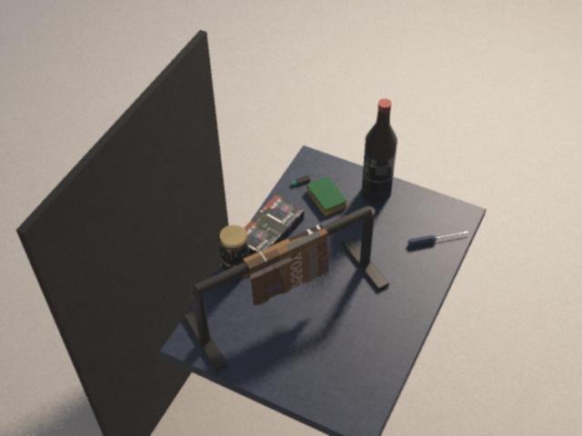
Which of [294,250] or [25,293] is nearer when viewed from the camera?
[294,250]

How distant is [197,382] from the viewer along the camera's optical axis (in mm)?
2828

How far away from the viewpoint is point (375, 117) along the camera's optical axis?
3.65 metres

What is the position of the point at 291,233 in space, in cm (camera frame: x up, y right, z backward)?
(-3.9, 0.1, -202.9)

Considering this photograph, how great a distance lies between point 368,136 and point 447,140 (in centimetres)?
167.4

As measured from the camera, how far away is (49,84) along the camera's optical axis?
3817mm

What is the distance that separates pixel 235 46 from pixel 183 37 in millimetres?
263

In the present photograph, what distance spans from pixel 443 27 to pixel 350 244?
235.3 cm

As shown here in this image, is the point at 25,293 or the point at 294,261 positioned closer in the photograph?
the point at 294,261

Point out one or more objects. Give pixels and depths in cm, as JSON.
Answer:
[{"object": "can", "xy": [233, 246], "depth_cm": 185.4}, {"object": "bottle", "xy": [379, 156], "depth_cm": 196.0}]

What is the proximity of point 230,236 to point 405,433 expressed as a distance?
1.17 meters

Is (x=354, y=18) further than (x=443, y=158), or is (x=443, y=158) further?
(x=354, y=18)

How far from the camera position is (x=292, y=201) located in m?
2.10

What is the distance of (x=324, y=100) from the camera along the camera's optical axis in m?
3.72

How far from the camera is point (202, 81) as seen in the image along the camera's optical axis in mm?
2175

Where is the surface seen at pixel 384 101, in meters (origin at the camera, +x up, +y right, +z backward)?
(0.263, 0.210, -1.884)

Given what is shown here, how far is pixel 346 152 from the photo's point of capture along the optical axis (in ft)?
11.53

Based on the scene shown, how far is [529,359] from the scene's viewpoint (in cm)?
286.7
